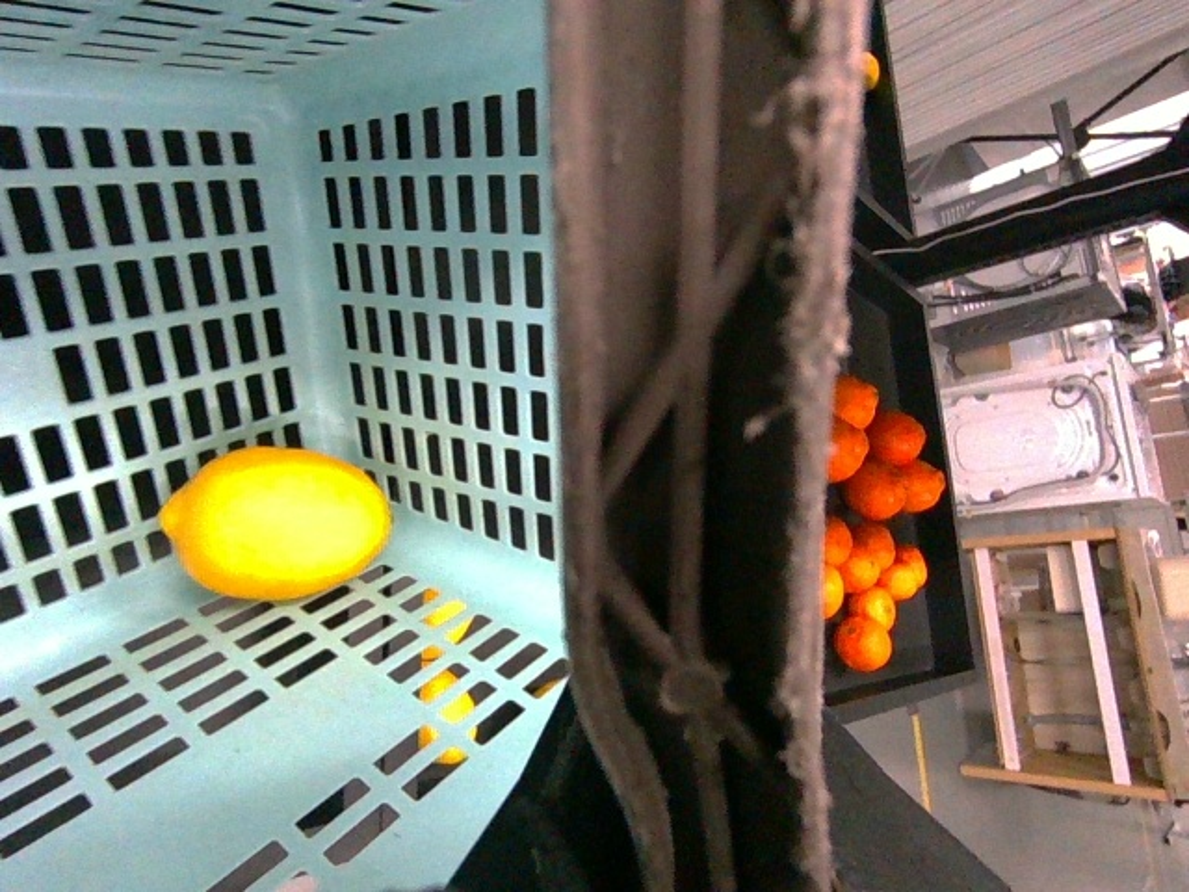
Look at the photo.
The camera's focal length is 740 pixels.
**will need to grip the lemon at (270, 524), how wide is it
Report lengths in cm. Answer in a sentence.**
The estimated width of the lemon at (270, 524) is 6.0cm.

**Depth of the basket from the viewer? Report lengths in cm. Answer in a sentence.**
The estimated depth of the basket from the camera is 30.9cm.

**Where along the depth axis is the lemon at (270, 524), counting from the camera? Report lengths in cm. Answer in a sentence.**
The lemon at (270, 524) appears at a camera distance of 28.7cm.

